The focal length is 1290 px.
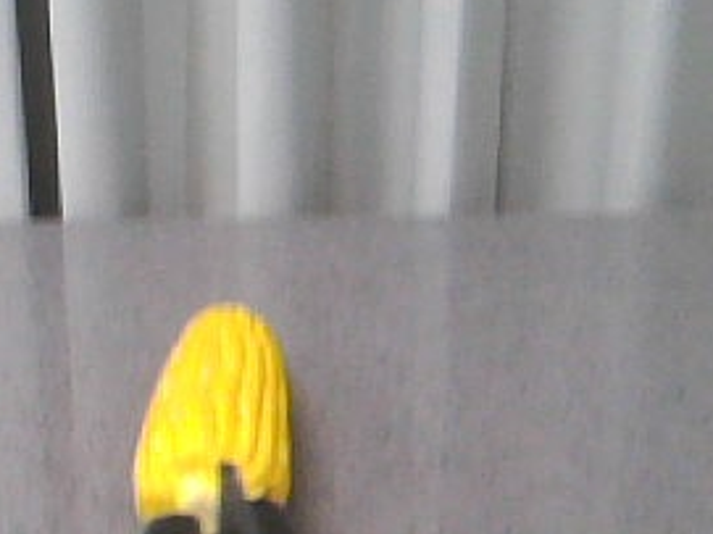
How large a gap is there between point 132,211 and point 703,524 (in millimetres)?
444

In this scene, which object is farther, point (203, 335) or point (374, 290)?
point (374, 290)

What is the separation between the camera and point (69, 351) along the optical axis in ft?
1.936

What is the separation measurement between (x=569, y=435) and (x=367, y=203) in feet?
1.022

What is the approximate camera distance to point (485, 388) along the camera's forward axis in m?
0.563

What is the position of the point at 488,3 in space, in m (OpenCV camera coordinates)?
(0.075, -0.152, 0.763)

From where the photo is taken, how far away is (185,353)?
1.566 feet

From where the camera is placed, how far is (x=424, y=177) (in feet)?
2.585

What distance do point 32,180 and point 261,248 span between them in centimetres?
16.8

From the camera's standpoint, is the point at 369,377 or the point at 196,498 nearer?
the point at 196,498

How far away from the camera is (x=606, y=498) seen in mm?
472

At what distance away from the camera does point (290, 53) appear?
2.476 feet

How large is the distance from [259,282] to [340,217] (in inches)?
5.12

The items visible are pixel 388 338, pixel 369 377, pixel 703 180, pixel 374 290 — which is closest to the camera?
pixel 369 377

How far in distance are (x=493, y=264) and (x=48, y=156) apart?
287 mm

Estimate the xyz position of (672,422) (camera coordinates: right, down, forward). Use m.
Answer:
(0.124, 0.061, 0.536)

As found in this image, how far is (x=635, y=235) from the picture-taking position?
782 millimetres

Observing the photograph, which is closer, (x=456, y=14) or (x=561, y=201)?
(x=456, y=14)

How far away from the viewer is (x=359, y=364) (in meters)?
0.585

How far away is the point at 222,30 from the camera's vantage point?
75.9 cm

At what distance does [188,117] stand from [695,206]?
0.320 m

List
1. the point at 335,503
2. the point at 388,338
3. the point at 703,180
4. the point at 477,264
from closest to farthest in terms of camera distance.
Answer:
1. the point at 335,503
2. the point at 388,338
3. the point at 477,264
4. the point at 703,180

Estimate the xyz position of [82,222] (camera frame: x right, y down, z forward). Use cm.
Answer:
(-16.9, -2.8, 79.0)
